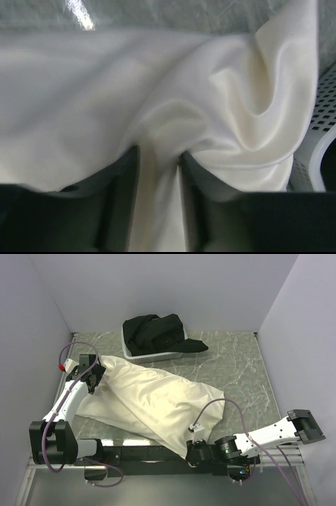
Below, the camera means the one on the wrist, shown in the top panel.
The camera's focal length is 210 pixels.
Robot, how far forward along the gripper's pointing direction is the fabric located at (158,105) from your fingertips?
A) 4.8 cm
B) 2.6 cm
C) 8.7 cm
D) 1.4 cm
B
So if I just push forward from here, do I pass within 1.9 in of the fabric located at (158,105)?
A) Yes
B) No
A
